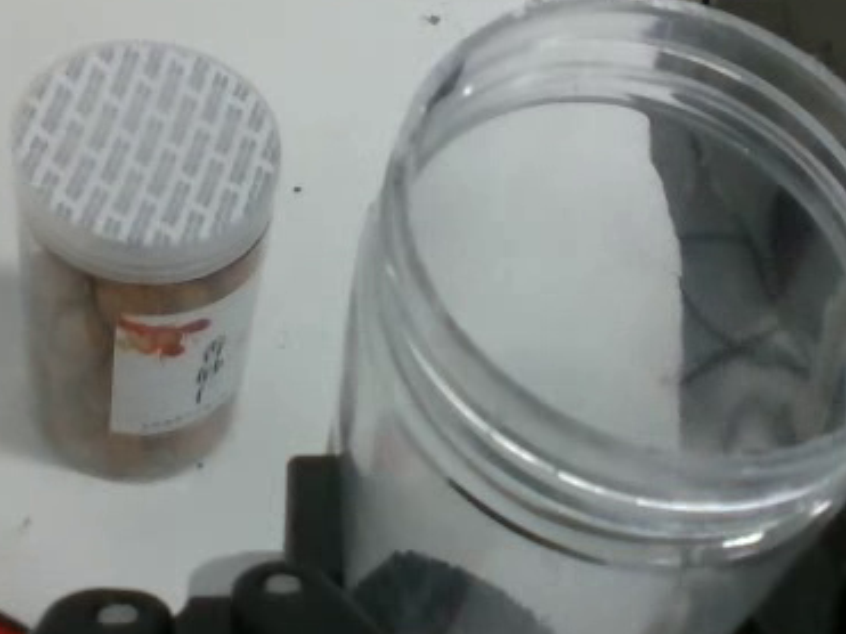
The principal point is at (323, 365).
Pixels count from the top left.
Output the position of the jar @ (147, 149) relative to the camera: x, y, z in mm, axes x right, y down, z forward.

(-42, -52, 329)

